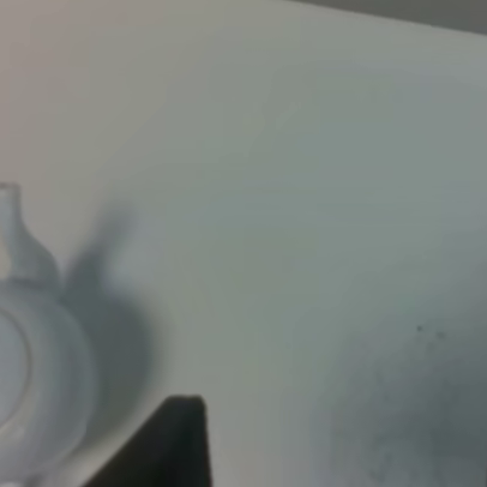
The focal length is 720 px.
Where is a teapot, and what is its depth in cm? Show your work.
Pixel: (13, 366)
Endpoints: (15, 185), (15, 481)
Span in pixels = 481 - 185 = 296 px
Actual span ≈ 9.8 cm
Distance = focal length · actual span / span in pixels = 720 · 9.8 / 296 = 23.8 cm
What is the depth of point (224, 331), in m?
0.307
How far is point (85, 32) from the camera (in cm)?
34.9
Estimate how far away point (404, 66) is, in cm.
34.8
